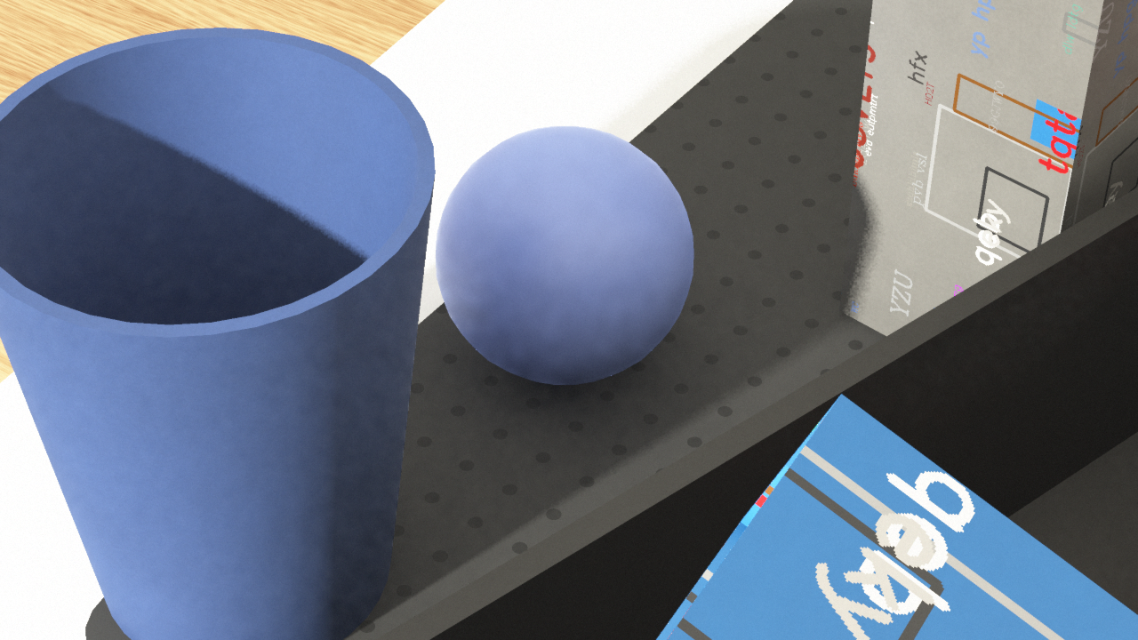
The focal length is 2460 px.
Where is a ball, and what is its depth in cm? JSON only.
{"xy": [564, 255], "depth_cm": 51.2}
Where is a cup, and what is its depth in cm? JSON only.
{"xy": [235, 415], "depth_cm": 42.8}
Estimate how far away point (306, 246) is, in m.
0.494
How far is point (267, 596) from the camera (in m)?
0.472
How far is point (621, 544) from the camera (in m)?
0.424
